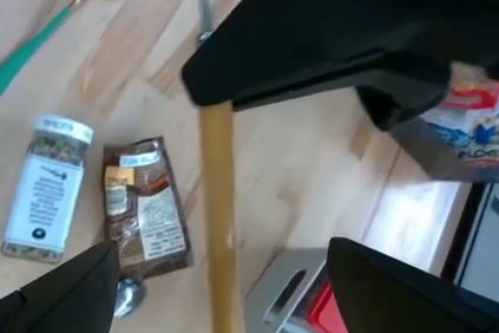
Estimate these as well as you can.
Question: Viewed in portrait after a clockwise quarter-turn, does the spice jar lie toward the top or bottom?
Answer: top

Question: If you average the pixel positions of the brown food packet near column 145, row 219 and the spice jar, is the result to the left or right of the spice jar?
Answer: right

Question: If a grasp were aimed at the exact centre of this view, on which side of the gripper would the brown food packet near column 145, row 219 be, right or left?
Answer: left

